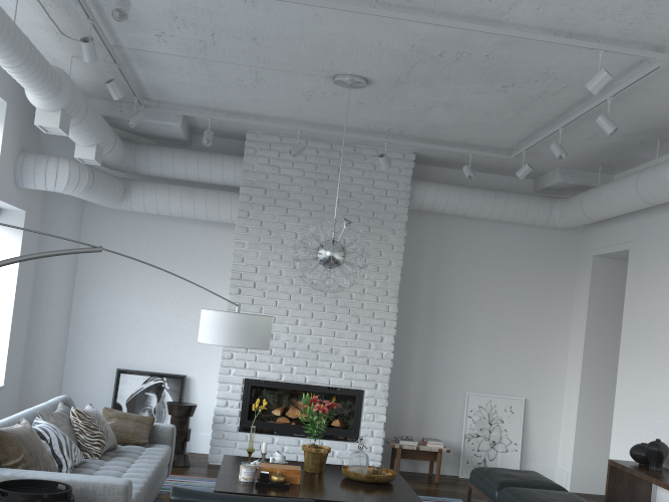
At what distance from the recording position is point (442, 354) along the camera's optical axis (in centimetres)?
930

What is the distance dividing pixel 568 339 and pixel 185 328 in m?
4.04

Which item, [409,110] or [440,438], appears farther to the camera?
[440,438]

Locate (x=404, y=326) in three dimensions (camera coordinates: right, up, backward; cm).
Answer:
(74, -80, -930)

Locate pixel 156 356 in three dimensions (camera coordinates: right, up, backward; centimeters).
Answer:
(-179, -107, -907)

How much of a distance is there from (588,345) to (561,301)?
629 mm

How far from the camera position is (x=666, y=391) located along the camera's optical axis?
7.02 m

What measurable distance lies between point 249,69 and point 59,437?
2877 millimetres

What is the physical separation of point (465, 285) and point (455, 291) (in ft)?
0.41

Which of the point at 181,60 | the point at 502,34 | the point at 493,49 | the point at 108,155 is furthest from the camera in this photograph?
the point at 108,155

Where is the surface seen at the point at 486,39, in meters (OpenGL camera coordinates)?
(0.90, 1.24, -5.25)

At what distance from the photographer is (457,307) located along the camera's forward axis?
9.35 m

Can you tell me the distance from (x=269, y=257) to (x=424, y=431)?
2479mm

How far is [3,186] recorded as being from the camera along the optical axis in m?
7.47

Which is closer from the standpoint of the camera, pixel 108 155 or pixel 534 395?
pixel 108 155

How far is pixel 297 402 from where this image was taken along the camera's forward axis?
338 inches

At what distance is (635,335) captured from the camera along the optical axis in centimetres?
776

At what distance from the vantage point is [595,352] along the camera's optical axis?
29.6 feet

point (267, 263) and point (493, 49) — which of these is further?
point (267, 263)

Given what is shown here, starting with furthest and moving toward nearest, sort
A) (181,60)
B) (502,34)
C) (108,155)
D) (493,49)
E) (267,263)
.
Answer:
(267,263) > (108,155) > (181,60) > (493,49) > (502,34)

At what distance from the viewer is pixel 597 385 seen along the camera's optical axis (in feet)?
29.6

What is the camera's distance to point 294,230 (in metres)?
8.68

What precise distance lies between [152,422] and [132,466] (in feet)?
3.35
